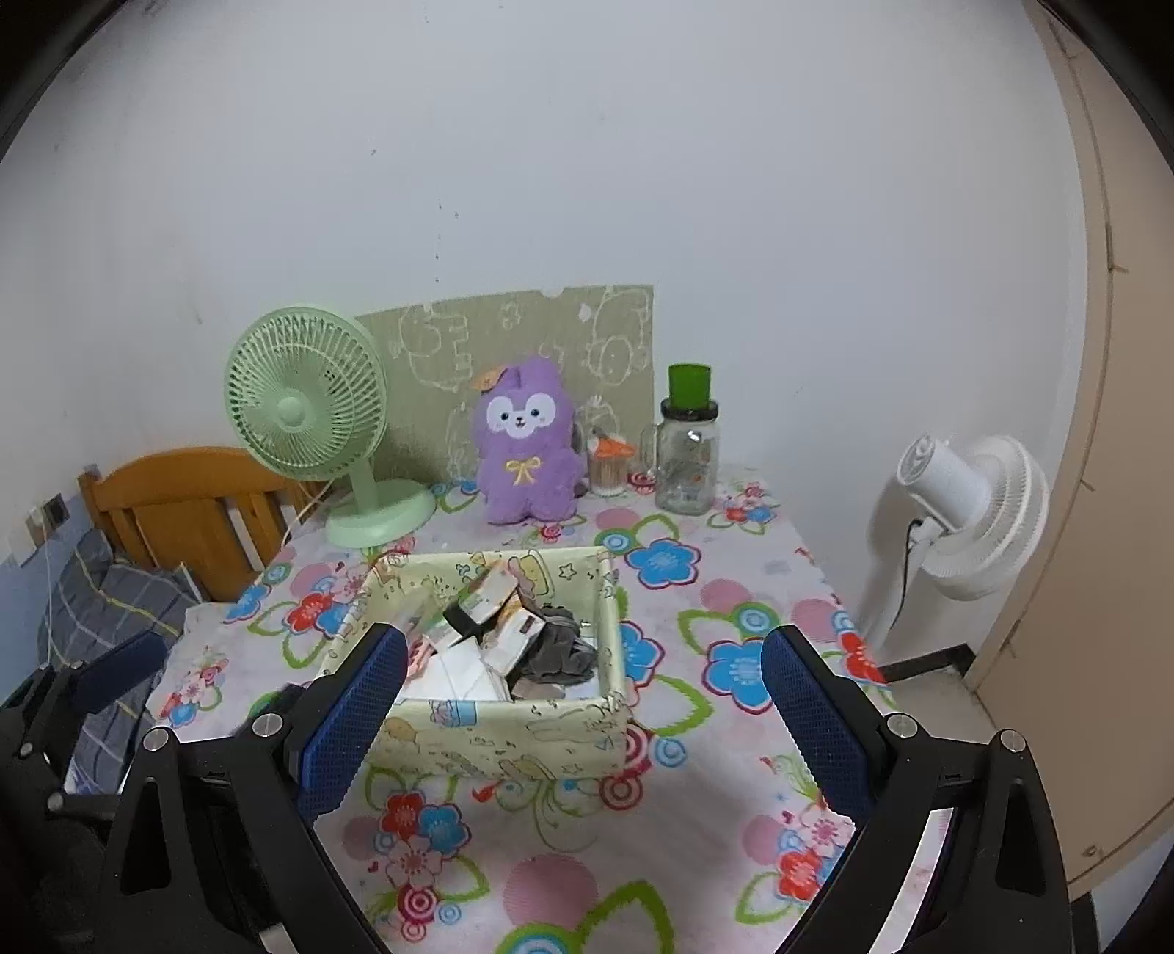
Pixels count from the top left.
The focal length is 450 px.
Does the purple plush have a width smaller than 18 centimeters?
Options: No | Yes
Yes
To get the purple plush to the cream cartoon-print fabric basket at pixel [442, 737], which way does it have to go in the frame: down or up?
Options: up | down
down
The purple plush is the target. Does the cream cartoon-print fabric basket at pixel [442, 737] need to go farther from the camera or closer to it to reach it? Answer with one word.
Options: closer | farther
farther
